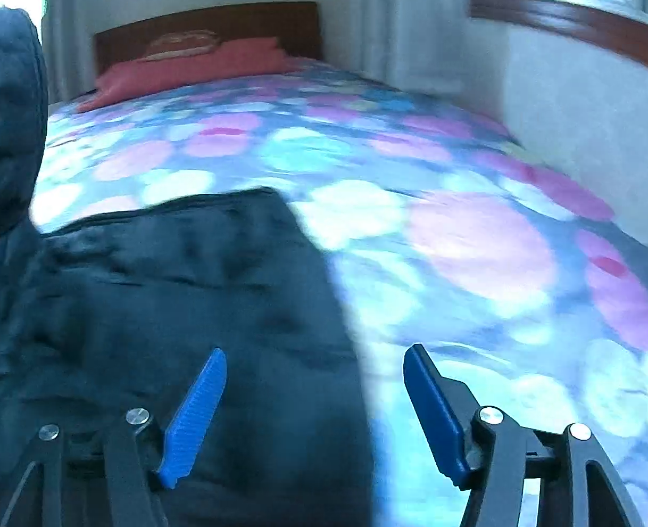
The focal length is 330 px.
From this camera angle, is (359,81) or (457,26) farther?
(359,81)

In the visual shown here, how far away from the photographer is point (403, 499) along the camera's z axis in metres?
0.14

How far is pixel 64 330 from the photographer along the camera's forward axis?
0.603 feet

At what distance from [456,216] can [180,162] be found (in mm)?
409

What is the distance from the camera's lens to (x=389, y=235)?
0.32 m

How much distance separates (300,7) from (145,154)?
1.57 metres

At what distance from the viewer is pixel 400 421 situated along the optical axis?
183mm

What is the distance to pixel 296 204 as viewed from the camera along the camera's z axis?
361 millimetres

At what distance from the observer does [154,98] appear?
0.97 m

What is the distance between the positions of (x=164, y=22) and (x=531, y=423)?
2.04 meters

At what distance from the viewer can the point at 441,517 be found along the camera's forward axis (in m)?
0.13

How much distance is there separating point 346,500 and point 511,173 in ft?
1.64

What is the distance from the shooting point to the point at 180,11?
50.22 inches

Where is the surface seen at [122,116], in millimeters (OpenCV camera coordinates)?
(-614, -457, 790)

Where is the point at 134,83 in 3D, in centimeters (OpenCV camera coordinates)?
(-81.3, -78.8, 108.5)

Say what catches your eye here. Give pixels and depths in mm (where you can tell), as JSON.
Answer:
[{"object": "wooden sill", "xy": [628, 35]}, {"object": "jacket", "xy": [187, 329], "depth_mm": 206}]

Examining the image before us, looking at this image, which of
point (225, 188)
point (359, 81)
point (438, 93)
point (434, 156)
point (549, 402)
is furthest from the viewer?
point (359, 81)

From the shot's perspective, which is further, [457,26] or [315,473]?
[457,26]
